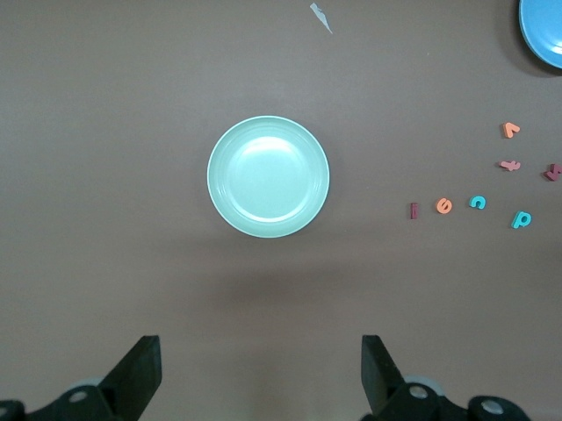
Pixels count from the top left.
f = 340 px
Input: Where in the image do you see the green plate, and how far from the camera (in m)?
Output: [268, 189], 0.573 m
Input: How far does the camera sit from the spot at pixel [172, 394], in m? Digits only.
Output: 0.638
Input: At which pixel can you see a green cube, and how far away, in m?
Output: Not in view
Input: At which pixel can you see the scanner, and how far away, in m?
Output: No scanner in this image
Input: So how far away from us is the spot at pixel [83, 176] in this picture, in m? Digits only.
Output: 0.569
